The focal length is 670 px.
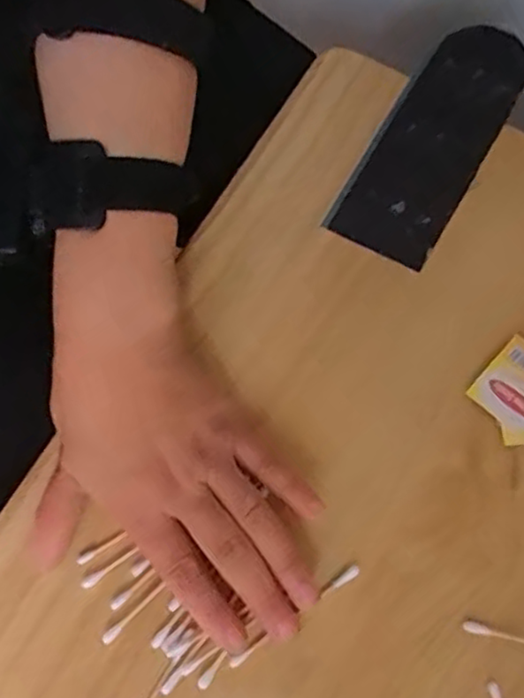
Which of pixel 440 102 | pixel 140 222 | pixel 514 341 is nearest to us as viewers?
pixel 140 222

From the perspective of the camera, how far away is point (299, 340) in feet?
1.201

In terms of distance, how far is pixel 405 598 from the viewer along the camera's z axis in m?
0.315

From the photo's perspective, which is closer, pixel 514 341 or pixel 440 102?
pixel 514 341

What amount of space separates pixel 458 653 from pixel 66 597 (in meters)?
0.183

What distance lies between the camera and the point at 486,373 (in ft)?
1.133

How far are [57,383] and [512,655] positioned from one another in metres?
0.240

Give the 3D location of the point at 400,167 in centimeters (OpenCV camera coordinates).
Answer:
(7.8, -10.3, 37.9)

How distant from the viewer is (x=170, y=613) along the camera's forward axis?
31.4 cm

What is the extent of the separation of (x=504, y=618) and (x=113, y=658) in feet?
0.593

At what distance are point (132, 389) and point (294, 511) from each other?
0.093 metres

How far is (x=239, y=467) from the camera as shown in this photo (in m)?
0.315

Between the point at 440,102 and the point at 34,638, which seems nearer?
the point at 34,638

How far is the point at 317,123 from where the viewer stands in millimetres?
382

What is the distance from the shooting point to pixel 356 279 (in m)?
0.369

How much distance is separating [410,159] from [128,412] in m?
0.213

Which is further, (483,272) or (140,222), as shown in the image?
(483,272)

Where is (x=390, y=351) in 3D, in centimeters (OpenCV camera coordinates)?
(6.8, 0.1, 35.8)

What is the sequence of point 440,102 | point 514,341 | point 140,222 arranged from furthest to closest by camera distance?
point 440,102 > point 514,341 > point 140,222

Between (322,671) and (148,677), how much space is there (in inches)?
3.13

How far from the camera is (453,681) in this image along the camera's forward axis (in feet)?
1.002

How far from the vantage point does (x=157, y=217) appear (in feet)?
0.973

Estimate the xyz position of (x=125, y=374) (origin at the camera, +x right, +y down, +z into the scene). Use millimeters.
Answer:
(-60, 11, 297)
